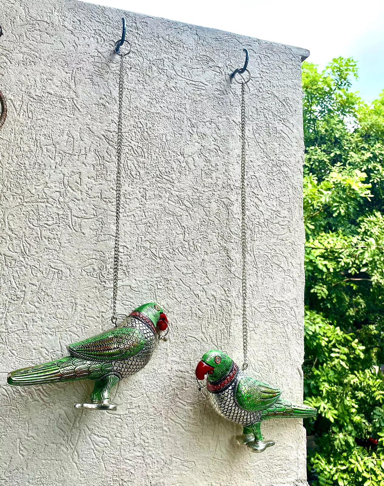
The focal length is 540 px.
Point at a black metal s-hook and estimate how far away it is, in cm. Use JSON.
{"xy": [122, 41], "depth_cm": 87.9}
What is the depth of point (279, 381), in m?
0.919
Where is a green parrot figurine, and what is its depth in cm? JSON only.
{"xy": [103, 356], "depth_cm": 77.1}
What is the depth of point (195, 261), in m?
0.901
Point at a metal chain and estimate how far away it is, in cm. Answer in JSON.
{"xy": [244, 230], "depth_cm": 93.2}
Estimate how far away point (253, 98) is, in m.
0.977
